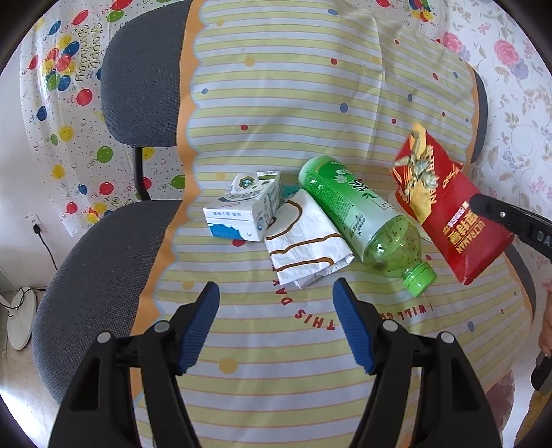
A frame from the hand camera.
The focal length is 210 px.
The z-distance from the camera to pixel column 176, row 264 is 22 cm.
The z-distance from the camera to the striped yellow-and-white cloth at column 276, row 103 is 24 cm.
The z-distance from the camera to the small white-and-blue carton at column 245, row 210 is 21 cm.
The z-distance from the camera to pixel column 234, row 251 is 23 cm.
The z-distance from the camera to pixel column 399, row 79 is 23 cm.
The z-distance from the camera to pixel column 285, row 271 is 19 cm.
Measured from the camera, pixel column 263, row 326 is 17 cm away.
